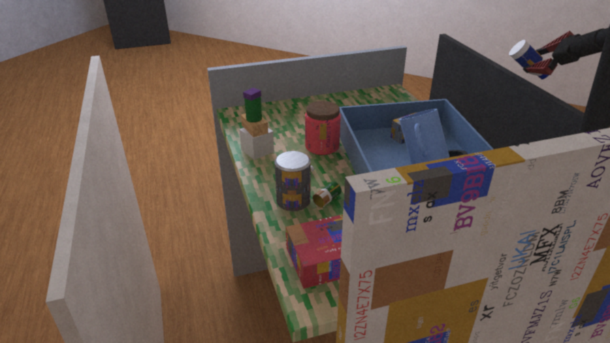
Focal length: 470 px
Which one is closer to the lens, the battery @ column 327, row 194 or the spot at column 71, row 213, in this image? spot at column 71, row 213
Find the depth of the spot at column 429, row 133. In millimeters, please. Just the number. 1017
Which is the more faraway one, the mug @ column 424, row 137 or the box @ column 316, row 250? mug
